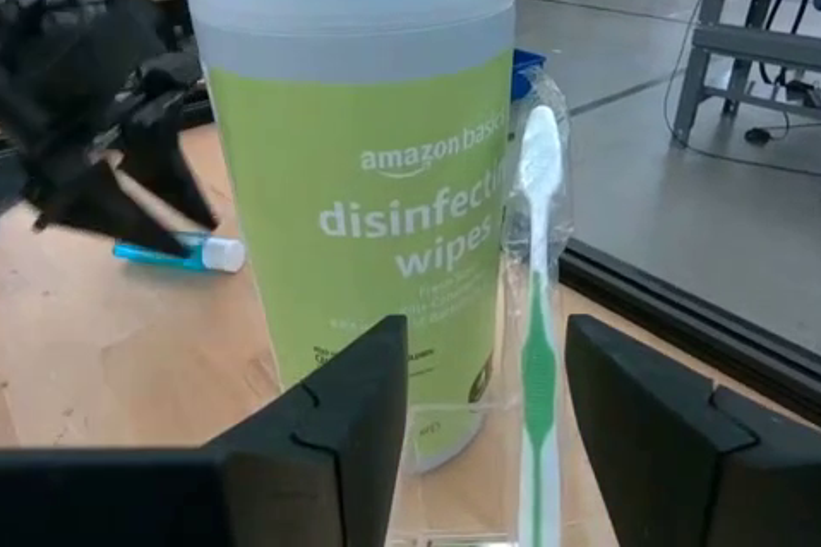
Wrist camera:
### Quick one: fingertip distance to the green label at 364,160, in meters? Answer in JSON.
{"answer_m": 0.075}

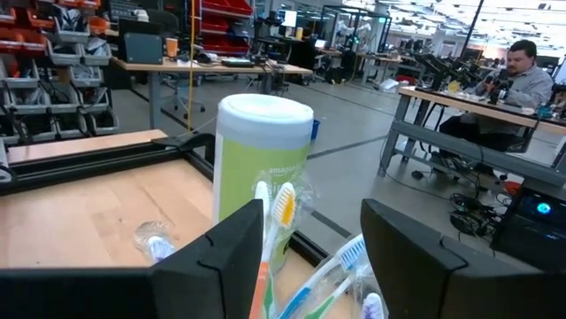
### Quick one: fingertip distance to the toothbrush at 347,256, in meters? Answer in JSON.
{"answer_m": 0.122}

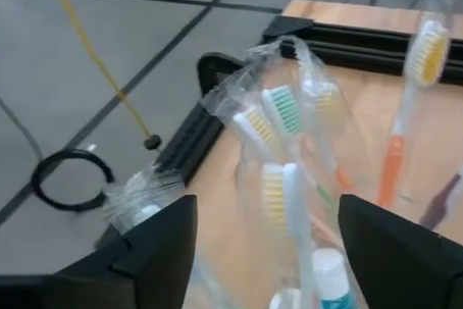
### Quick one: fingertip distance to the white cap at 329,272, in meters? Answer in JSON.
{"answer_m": 0.091}

